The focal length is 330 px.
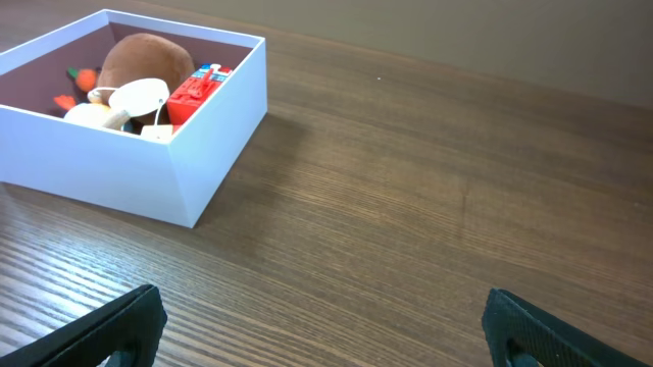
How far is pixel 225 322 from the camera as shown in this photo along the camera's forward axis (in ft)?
0.74

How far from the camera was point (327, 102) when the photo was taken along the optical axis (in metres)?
0.44

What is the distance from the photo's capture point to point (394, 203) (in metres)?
0.32

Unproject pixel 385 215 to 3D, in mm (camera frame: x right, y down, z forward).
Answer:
(58, 31, 309)

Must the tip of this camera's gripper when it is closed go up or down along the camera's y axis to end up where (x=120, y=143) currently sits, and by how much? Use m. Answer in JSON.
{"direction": "up", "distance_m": 0.061}

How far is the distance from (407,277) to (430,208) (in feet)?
0.28

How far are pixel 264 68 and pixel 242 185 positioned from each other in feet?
0.45

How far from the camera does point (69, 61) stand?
332mm

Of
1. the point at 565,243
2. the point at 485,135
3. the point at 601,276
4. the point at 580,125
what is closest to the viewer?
the point at 601,276

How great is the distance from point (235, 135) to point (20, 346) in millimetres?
216

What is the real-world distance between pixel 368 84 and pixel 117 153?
1.175ft

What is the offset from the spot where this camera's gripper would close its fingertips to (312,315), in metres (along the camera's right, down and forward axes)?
(-0.007, 0.060, 0.141)

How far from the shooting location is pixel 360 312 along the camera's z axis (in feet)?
0.79

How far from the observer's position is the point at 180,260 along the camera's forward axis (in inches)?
10.08

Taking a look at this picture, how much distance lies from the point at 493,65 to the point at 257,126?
0.41 m

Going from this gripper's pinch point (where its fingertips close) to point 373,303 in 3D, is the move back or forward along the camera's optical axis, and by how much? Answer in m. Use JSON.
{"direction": "forward", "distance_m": 0.151}

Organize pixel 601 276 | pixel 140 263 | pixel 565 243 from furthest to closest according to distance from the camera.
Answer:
pixel 565 243 > pixel 601 276 > pixel 140 263

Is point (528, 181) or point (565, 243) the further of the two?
point (528, 181)

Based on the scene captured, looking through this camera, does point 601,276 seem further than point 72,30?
No

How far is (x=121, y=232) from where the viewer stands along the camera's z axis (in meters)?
0.27

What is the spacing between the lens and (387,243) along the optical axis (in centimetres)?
28.6

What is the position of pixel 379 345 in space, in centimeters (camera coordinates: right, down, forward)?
(3.8, 11.1, 22.5)

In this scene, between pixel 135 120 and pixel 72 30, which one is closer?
pixel 135 120

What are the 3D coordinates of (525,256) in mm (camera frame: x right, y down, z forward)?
(179, 65, 291)

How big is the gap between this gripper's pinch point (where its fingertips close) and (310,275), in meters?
0.17

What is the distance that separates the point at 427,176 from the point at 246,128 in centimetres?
19.9

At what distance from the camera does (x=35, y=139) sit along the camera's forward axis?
9.36 inches
